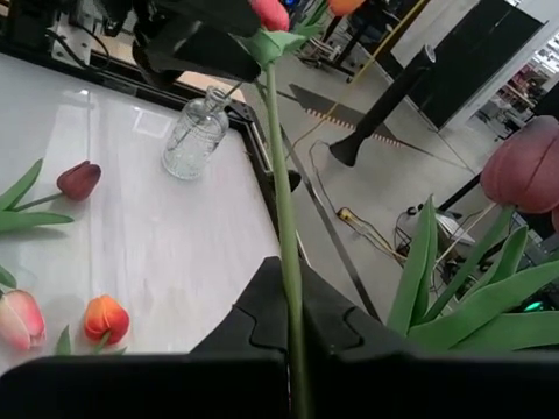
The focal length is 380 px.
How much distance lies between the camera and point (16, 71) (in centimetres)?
48.0

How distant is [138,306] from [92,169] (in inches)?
6.00

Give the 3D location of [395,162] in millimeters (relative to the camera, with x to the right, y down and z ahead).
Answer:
(1157, -477, 3917)

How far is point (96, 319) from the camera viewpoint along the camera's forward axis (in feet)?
0.975

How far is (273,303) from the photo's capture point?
7.5 centimetres

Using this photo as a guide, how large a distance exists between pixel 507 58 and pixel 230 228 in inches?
224.13

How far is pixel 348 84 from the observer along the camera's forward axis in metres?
4.890

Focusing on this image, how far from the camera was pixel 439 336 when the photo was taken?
0.194 m

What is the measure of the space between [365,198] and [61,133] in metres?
2.665

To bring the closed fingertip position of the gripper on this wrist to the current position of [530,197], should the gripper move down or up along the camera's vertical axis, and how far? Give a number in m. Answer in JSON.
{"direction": "up", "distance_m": 0.024}

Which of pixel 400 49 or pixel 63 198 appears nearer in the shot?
pixel 63 198

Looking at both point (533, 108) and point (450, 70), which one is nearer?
point (533, 108)

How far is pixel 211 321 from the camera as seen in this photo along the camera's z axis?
0.393m

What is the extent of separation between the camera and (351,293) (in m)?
2.037

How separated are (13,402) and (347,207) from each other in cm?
269.7

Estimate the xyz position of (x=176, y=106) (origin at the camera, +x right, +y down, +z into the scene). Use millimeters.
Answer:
(-180, -179, 641)

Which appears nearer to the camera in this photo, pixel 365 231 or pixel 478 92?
pixel 365 231

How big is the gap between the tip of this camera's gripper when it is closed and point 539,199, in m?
0.131

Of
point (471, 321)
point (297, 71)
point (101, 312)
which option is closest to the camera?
point (471, 321)

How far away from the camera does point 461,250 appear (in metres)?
2.918

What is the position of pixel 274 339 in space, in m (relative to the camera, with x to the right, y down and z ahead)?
(-0.001, 0.021, 0.061)

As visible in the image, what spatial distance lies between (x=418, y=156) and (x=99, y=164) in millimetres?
4475

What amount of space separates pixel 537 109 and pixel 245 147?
2.942 m

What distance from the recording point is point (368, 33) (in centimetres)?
490.3

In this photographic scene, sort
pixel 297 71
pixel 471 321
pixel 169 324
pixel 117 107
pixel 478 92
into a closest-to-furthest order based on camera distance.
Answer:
1. pixel 471 321
2. pixel 169 324
3. pixel 117 107
4. pixel 297 71
5. pixel 478 92

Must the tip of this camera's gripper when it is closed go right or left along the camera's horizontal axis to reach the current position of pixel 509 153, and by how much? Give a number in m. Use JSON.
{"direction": "right", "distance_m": 0.102}

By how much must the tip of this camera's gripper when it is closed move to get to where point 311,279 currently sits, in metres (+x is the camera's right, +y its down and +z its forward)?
(0.006, -0.003, -0.021)
